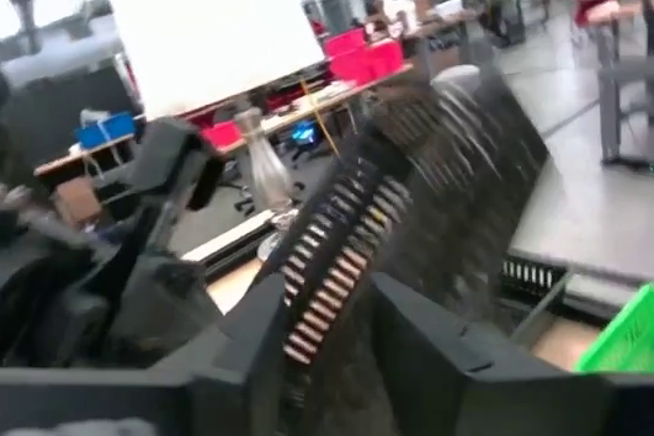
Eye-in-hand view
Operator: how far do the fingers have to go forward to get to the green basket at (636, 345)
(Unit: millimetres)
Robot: 145 millimetres
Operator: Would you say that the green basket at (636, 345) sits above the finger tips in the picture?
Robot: No
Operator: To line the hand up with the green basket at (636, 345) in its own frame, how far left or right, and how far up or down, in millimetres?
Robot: Right by 247 millimetres; down by 133 millimetres
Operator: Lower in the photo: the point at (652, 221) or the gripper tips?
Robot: The gripper tips
